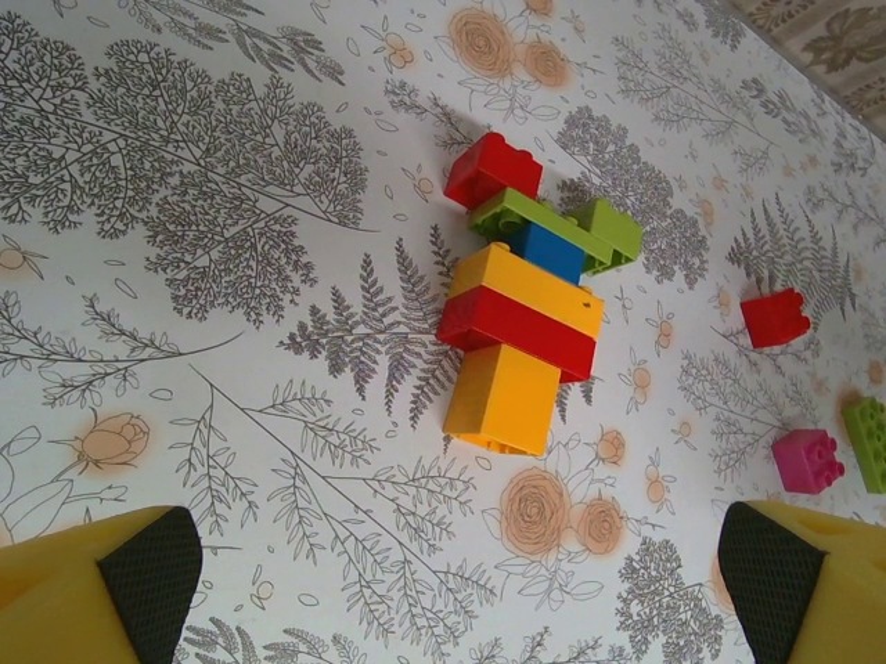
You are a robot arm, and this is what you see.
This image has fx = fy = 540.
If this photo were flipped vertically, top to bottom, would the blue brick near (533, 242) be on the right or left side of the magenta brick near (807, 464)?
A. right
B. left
B

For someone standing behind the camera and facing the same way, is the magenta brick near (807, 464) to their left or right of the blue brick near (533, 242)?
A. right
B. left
A

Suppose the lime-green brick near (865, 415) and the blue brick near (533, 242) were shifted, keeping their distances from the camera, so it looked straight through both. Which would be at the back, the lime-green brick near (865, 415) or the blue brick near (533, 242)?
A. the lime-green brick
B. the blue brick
A

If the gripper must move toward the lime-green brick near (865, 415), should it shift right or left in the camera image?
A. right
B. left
A

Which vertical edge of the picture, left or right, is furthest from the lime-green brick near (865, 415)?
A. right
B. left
B

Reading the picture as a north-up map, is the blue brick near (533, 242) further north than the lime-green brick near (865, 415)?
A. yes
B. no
A

